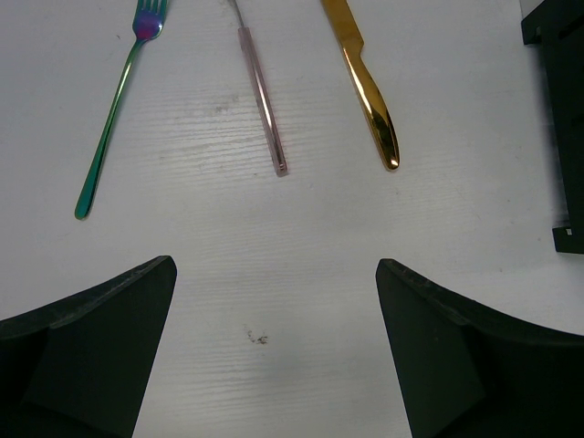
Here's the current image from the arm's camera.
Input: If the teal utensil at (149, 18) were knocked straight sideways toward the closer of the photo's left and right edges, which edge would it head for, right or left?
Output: left
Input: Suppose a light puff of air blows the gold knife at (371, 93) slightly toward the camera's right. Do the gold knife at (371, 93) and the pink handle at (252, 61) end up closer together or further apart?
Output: further apart
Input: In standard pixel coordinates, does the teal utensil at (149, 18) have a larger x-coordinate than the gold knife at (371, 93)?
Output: no
